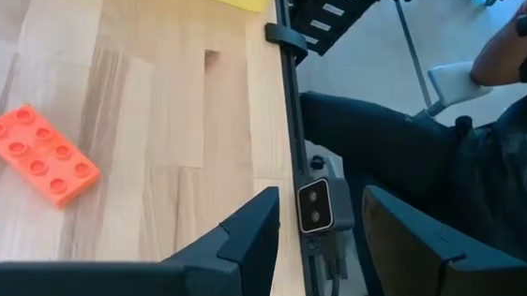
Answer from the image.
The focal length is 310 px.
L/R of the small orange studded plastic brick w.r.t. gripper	left
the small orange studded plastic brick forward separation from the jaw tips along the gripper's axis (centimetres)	8.3
